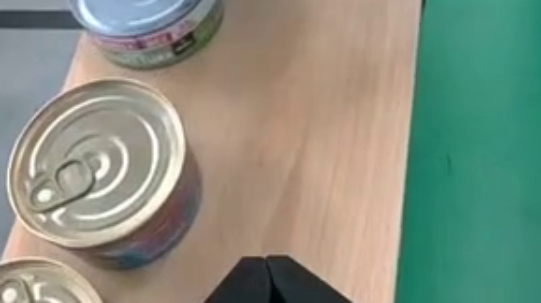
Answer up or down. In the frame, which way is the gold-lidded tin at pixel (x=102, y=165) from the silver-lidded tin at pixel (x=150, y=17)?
down
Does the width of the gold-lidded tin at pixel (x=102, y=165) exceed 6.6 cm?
Yes
